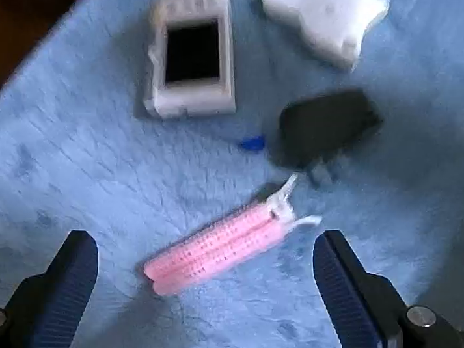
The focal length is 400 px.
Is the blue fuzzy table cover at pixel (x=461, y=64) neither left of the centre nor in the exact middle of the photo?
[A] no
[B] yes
[B] yes
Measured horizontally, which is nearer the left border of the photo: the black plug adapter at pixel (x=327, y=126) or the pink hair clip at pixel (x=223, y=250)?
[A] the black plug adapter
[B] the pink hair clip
[B] the pink hair clip
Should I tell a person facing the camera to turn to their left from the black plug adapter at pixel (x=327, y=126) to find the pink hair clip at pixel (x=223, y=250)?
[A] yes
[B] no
[B] no
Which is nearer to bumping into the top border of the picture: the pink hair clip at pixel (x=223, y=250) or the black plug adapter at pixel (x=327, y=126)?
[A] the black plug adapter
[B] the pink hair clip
[A] the black plug adapter
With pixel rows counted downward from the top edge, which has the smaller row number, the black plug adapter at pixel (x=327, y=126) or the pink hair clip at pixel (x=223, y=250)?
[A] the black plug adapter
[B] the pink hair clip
[A] the black plug adapter
